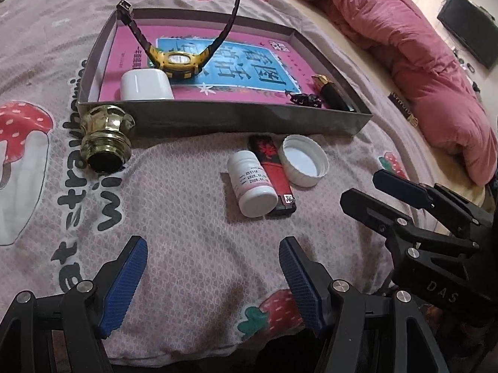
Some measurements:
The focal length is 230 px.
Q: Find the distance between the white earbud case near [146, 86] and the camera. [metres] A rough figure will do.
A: approx. 0.17m
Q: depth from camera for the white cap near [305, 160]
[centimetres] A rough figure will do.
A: approx. 21cm
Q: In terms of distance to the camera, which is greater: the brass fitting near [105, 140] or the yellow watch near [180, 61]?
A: the yellow watch
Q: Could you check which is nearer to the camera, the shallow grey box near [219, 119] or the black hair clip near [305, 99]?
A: the shallow grey box
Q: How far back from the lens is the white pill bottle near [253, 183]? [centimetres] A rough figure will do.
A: approx. 15cm
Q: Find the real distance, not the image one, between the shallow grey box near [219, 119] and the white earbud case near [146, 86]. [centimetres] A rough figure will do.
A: approx. 7cm
